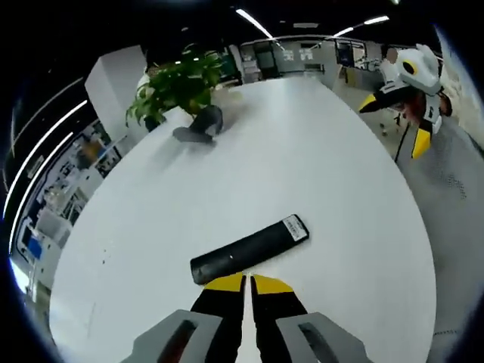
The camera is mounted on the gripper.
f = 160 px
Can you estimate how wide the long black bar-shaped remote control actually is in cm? 3.6
